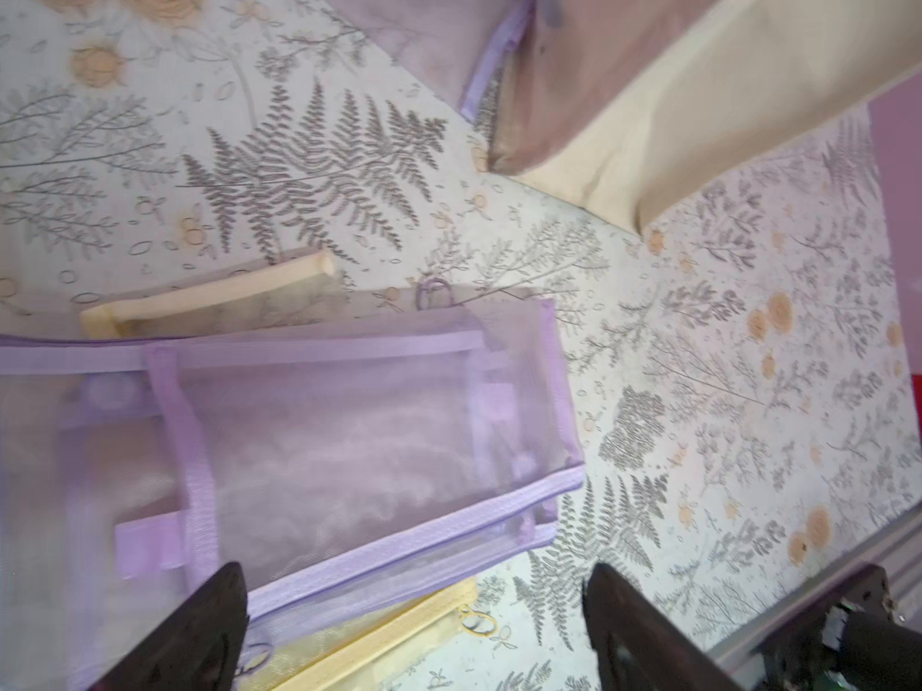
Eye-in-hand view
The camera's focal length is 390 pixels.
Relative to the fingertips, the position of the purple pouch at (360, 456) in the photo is higher.
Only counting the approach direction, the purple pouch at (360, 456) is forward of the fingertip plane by 10 centimeters.
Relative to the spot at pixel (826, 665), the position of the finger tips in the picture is higher.
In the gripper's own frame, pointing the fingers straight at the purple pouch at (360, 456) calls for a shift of 3 centimeters to the left and 5 centimeters down.
